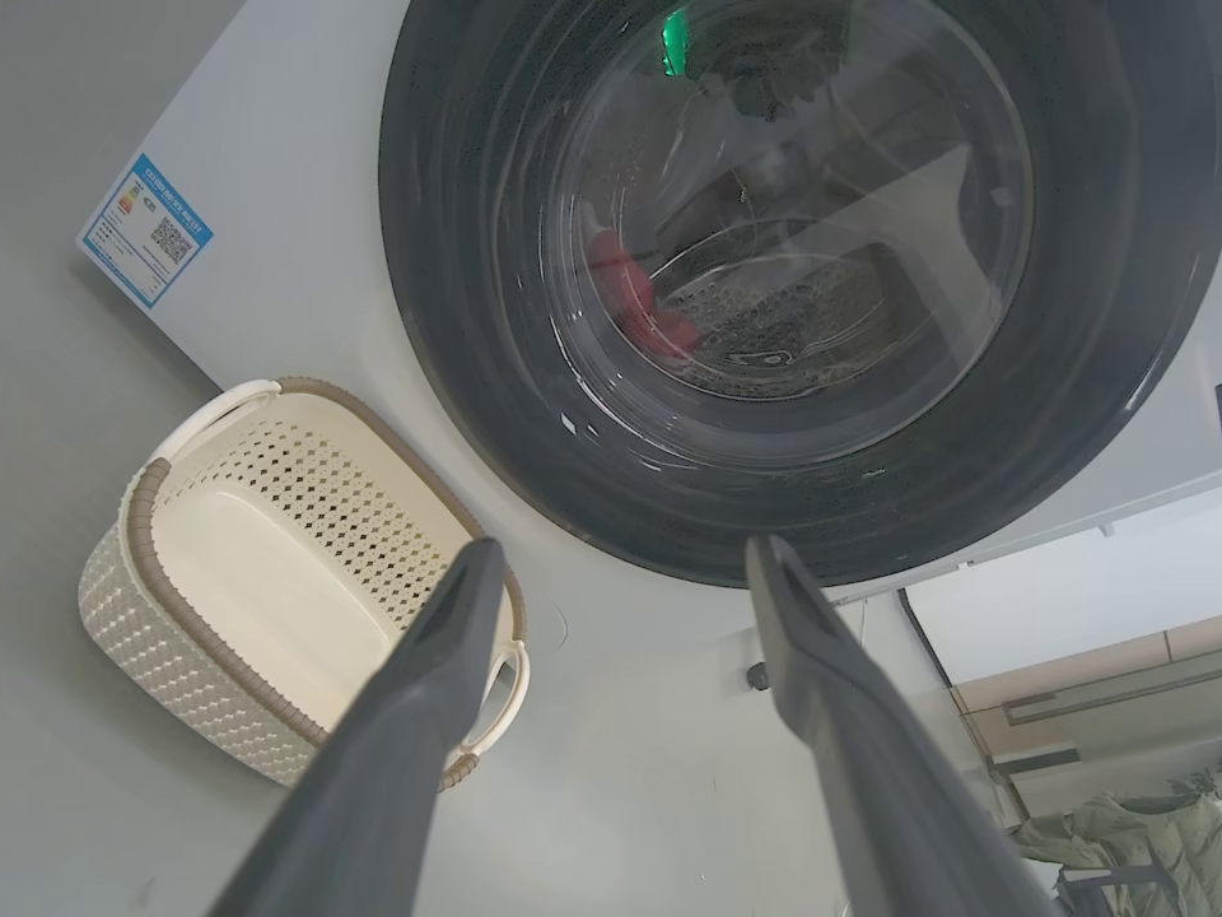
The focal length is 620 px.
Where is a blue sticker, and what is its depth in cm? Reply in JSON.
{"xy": [147, 237], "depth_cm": 42.0}
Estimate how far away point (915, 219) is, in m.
0.377
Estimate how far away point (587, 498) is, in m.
0.448
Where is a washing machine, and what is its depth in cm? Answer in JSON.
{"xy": [894, 282], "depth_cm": 40.0}
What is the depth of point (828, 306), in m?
0.421
